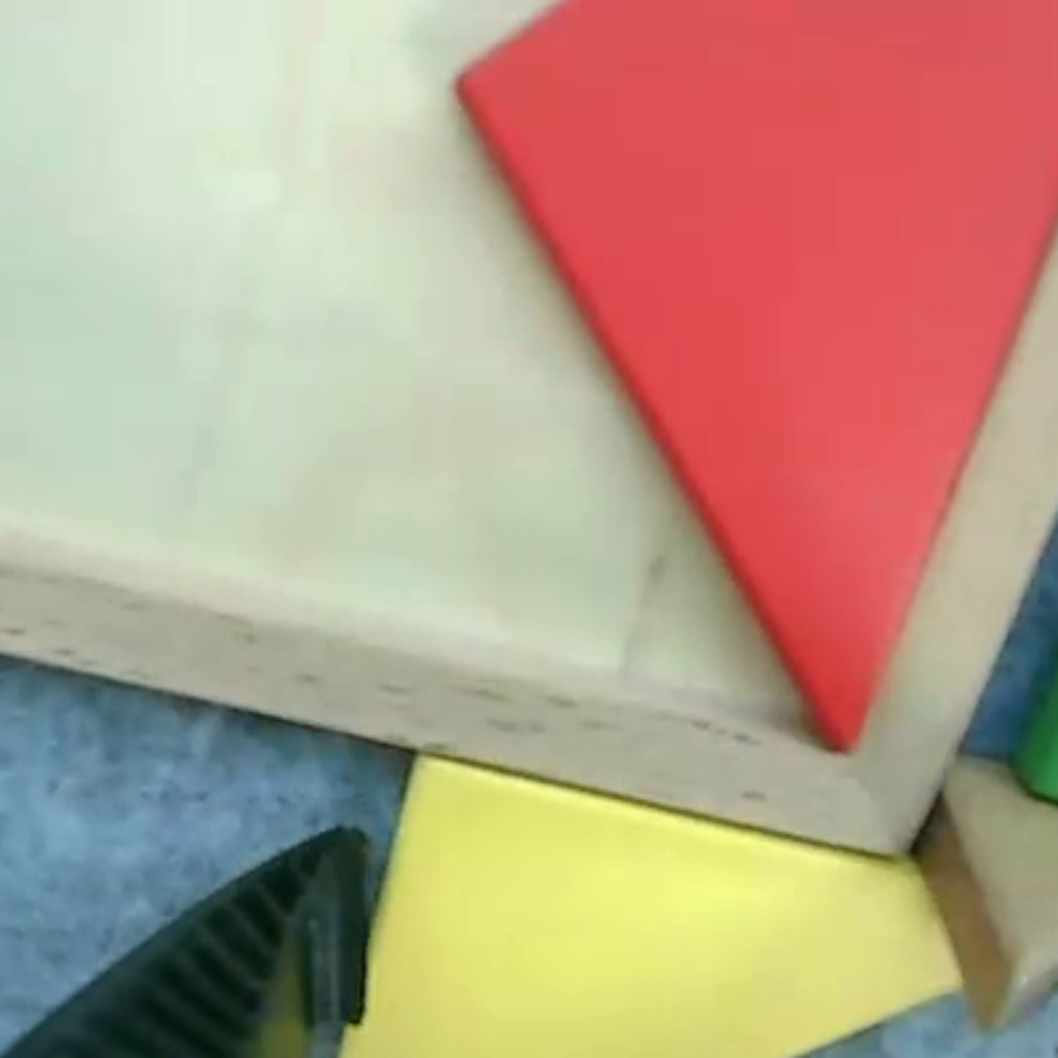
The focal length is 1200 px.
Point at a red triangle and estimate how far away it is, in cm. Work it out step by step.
Location: (811, 270)
Edge pixels: (511, 188), (995, 378)
Span in pixels = sqrt((995 - 511)^2 + (378 - 188)^2) = 520 px
Actual span: about 4.2 cm
Distance = focal length * actual span / span in pixels = 1200 * 4.2 / 520 = 9.7 cm
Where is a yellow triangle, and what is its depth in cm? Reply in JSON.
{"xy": [598, 987], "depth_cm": 12.1}
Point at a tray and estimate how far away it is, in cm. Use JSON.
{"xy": [222, 667], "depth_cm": 11.1}
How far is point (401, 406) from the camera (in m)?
0.109
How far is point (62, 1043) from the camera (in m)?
0.089
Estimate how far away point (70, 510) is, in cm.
11.3
